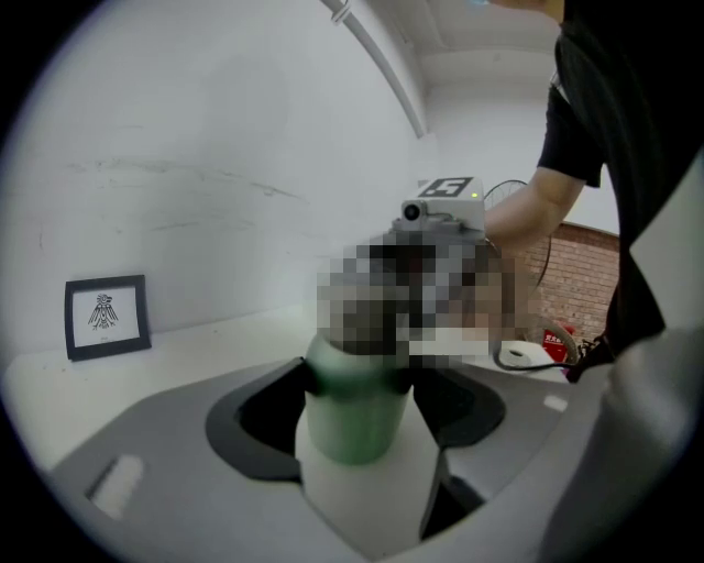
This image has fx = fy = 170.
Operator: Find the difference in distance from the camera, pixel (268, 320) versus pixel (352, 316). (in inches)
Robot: 9.1 inches
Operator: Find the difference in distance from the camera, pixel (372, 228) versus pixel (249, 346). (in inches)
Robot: 19.3 inches
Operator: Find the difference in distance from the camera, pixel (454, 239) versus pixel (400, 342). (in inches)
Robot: 1.2 inches
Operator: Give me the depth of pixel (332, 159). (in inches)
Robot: 17.9 inches
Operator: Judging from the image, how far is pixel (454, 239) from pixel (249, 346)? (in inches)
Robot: 12.1 inches
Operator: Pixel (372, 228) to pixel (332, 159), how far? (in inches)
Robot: 13.2 inches
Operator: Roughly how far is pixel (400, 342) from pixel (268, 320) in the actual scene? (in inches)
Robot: 12.3 inches
